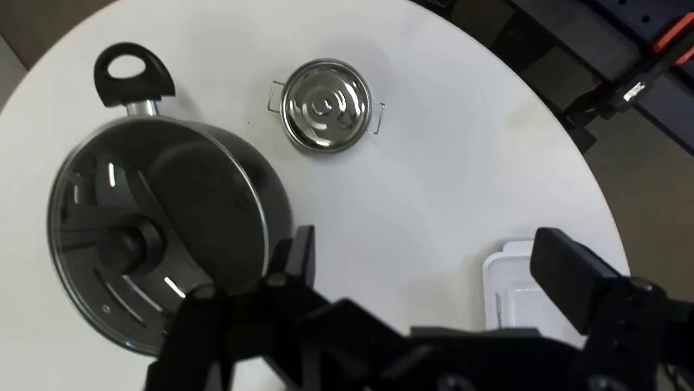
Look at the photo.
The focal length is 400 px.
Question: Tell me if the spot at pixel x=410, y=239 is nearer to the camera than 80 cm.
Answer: Yep

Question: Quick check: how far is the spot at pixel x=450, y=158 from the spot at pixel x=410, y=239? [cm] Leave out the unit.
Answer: 10.4

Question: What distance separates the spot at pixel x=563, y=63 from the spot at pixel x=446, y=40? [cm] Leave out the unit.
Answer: 81.7

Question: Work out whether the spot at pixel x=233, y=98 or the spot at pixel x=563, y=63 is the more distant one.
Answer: spot at pixel x=563, y=63

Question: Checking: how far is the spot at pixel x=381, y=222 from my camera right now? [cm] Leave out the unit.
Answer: 47.1

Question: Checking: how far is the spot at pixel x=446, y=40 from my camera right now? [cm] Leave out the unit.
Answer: 43.1

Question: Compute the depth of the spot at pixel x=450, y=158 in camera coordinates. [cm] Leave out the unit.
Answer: 44.6

